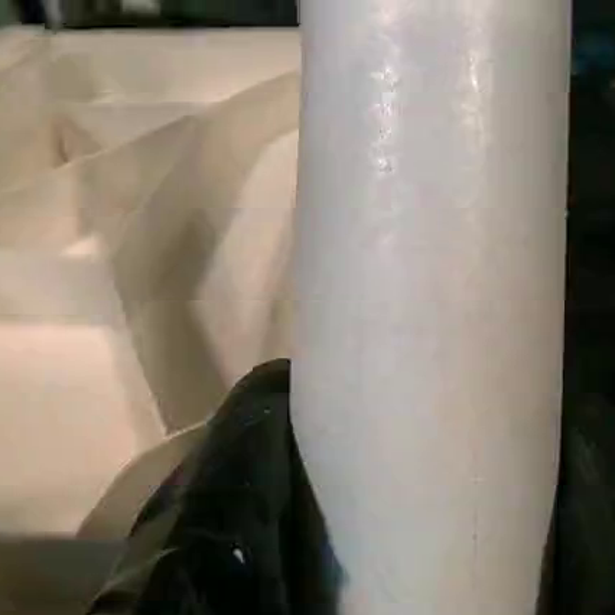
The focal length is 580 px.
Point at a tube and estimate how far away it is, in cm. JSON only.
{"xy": [433, 165], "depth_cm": 7.2}
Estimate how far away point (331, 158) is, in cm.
7.8
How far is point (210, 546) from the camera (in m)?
0.060
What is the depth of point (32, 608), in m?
0.137
